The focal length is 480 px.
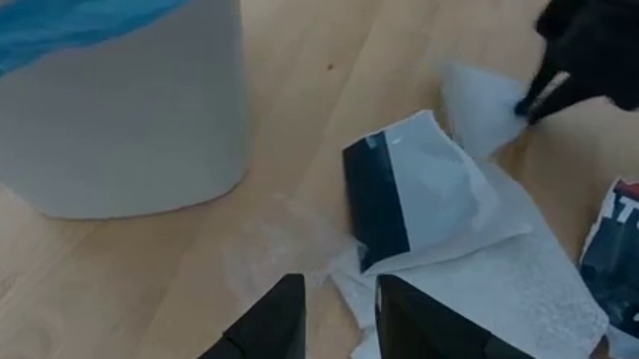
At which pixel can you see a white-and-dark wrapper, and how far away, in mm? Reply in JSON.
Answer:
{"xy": [417, 196], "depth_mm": 262}

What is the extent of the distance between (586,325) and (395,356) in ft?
0.655

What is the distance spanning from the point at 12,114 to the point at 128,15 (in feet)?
0.275

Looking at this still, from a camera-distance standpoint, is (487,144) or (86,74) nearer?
(86,74)

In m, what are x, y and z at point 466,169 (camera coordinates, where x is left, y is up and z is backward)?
(-0.076, 0.005, -0.254)

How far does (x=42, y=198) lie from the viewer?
0.261 m

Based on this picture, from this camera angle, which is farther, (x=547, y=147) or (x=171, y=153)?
(x=547, y=147)

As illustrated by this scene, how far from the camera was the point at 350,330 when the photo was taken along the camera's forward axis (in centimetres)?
25.0

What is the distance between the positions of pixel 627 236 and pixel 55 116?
11.40 inches

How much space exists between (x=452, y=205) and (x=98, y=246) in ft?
0.661

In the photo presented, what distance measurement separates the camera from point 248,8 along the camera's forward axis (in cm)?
38.3

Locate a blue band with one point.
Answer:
(48, 18)

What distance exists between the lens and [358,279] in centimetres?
26.2

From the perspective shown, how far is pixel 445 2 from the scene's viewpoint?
15.26 inches

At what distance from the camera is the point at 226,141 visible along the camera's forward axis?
257mm

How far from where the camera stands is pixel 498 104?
330 millimetres

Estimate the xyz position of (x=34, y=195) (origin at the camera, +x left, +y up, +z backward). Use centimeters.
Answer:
(15.8, -0.9, -25.9)

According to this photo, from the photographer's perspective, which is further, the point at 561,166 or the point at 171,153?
the point at 561,166

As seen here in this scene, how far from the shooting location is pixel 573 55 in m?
0.226
